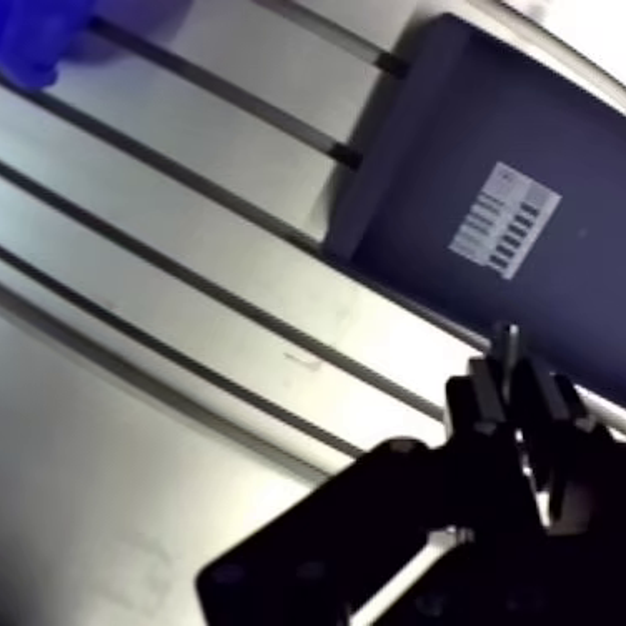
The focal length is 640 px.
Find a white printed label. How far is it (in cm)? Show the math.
Pixel: (515, 203)
Opposite edges: (480, 263), (530, 178)
Apparent span = √((530 - 480)² + (263 - 178)²) = 99 px
Actual span ≈ 4.9 cm
Distance from the camera = focal length · actual span / apparent span = 640 · 4.9 / 99 = 31.7 cm
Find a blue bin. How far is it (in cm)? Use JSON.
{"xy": [17, 34], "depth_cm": 21.4}
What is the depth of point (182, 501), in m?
0.387
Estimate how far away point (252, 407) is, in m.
0.367
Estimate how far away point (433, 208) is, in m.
0.305
